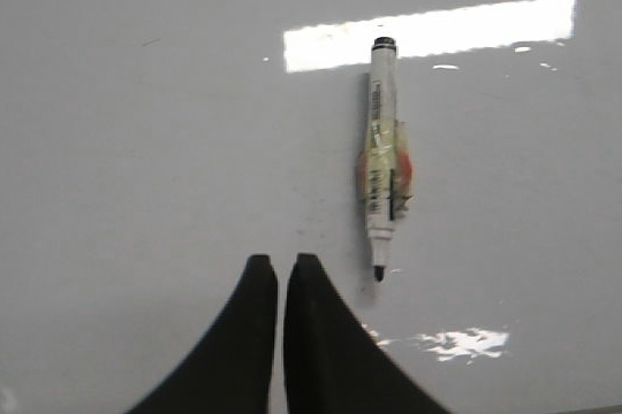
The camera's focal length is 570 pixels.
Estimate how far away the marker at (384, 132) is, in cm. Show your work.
Physical size ≈ 12.7 cm
Opposite edges: (384, 37), (384, 269)
Size in the image = 269 - 37 = 232 px
Depth = focal length * physical size / size in the image = 570 * 12.7 / 232 = 31.2 cm
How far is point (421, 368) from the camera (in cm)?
29.2
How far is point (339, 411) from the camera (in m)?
0.065
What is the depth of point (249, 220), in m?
0.316
